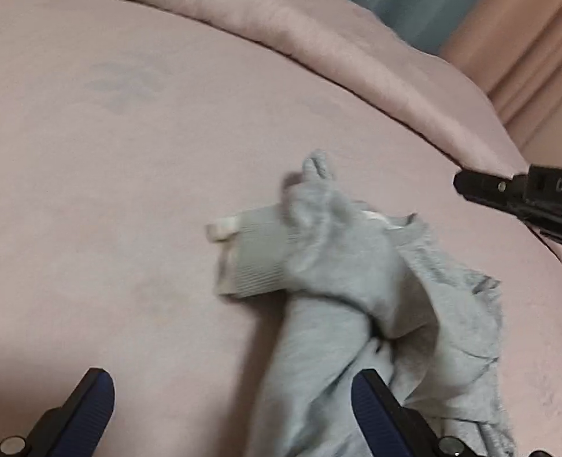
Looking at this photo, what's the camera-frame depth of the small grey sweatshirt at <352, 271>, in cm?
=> roughly 21.8 cm
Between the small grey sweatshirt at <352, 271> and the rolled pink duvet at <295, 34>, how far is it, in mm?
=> roughly 497 mm
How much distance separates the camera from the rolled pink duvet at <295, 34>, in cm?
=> roughly 55.6 cm
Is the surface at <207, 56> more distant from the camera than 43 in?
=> no
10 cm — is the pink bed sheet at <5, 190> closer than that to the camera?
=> no
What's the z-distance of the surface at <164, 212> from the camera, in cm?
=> roughly 24.3 cm
